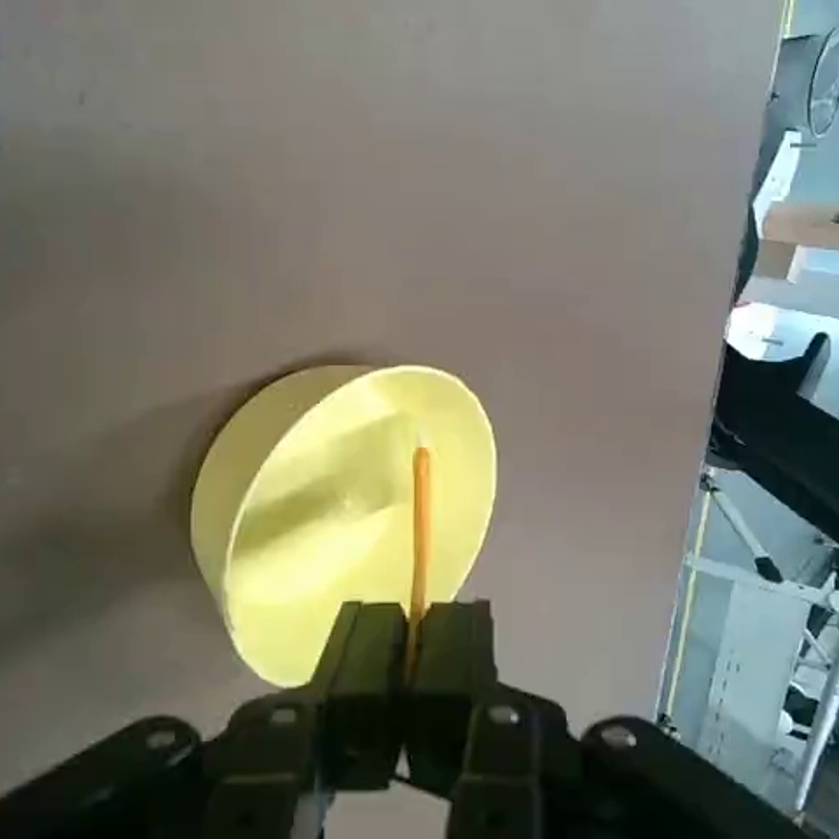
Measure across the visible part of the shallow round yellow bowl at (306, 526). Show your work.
Real span ≈ 11.3 cm
Edges: (205, 579), (487, 421)
Apparent span = sqrt((487 - 205)^2 + (579 - 421)^2) = 323 px
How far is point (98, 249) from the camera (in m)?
0.183
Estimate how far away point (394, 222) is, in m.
0.255
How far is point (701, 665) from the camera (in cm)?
309.7
